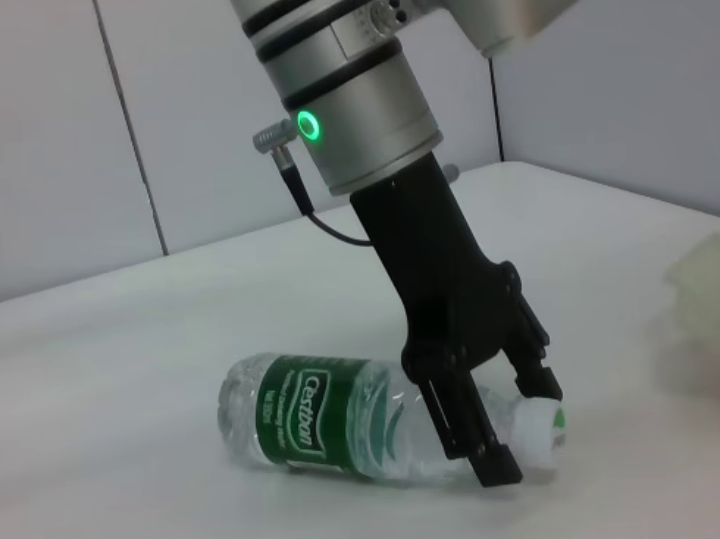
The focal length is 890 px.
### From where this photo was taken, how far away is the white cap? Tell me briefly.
Somewhere near 40.2 cm.

